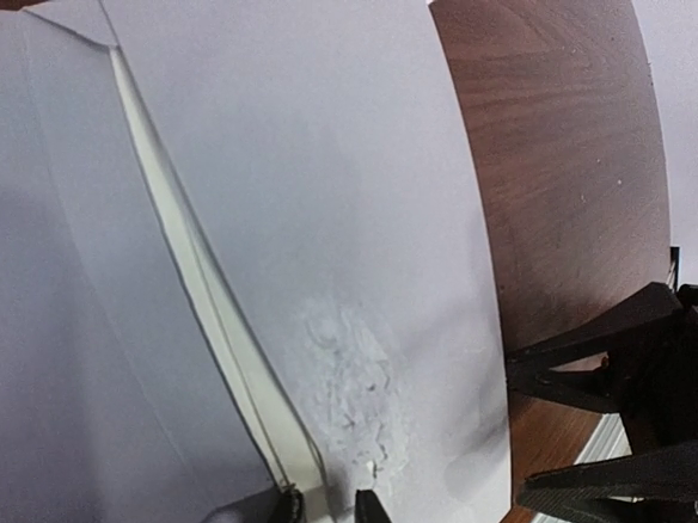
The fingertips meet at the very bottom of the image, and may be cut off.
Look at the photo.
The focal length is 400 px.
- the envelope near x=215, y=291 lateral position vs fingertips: left by 2 cm
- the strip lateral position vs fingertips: left by 1 cm
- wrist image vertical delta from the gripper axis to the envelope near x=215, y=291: up by 6 cm
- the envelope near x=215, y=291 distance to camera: 8 cm
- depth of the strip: 9 cm
